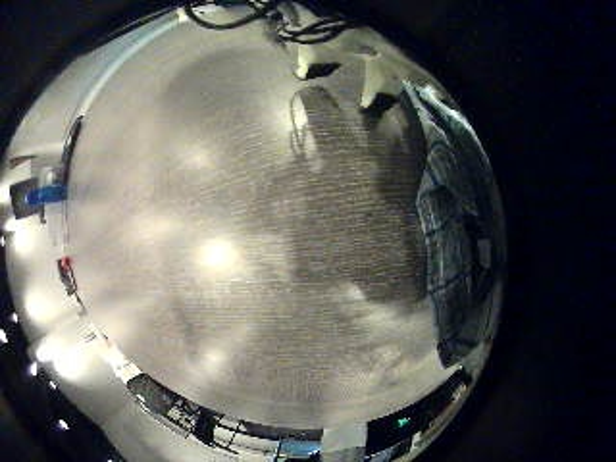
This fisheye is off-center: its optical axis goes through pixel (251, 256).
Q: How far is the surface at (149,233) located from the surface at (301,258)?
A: 106 millimetres.
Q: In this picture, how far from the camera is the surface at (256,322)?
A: 81 millimetres.
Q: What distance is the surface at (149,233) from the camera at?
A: 94 millimetres.
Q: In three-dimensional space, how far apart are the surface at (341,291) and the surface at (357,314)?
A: 18 millimetres.
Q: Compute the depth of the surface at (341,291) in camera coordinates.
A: 61 millimetres.
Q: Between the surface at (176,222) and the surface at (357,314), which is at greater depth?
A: The surface at (176,222).
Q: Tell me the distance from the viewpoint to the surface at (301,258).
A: 64 millimetres.
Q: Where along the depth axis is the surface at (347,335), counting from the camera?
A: 65 millimetres.
